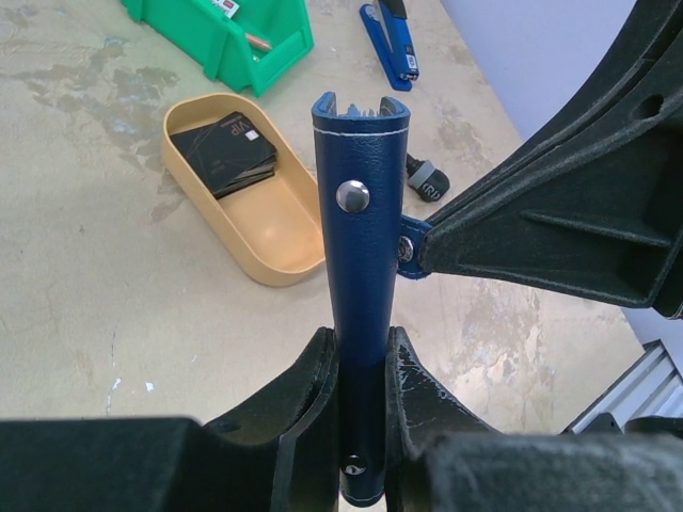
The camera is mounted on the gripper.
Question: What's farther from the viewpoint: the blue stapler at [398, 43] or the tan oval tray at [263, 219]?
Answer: I'd go with the blue stapler.

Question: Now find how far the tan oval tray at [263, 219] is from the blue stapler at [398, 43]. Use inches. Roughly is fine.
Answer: 13 inches or so.

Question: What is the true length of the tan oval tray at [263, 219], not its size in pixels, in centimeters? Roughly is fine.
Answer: I'd say 19 centimeters.

